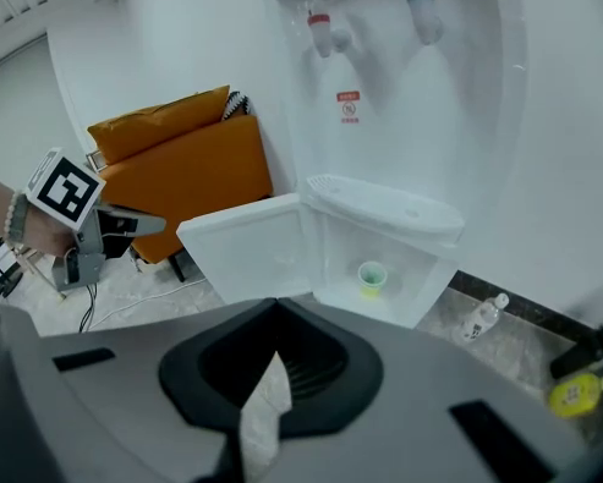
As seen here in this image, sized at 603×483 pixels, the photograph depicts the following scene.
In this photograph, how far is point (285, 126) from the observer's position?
1.994 feet

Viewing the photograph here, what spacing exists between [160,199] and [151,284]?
0.461m

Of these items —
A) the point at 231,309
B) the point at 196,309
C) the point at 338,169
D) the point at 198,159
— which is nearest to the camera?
the point at 231,309

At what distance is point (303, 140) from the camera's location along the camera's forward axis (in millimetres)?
270

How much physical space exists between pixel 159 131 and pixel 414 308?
0.860 metres

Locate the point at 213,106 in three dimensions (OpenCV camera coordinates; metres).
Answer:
(-0.330, -0.511, 0.539)

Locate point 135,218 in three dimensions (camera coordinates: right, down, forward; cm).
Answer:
(-21.3, -2.3, 18.2)

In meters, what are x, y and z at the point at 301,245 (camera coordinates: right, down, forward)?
(0.000, 0.009, 0.467)

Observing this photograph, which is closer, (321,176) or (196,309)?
(321,176)

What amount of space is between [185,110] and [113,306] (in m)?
0.943

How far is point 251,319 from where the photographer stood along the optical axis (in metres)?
0.085

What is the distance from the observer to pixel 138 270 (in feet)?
2.086

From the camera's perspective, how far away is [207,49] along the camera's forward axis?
0.520 metres

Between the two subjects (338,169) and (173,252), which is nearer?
(338,169)

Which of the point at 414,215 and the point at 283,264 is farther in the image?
the point at 283,264

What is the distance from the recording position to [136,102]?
133.6 cm

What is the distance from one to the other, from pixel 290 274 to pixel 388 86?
48.1 centimetres

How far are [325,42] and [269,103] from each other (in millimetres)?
556

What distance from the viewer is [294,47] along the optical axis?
16.6 centimetres

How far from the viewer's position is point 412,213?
21.5cm

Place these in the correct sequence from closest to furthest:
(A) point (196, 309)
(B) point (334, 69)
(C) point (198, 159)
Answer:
1. (B) point (334, 69)
2. (C) point (198, 159)
3. (A) point (196, 309)

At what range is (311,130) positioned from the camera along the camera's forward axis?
0.851 ft

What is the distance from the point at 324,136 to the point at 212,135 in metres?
0.524
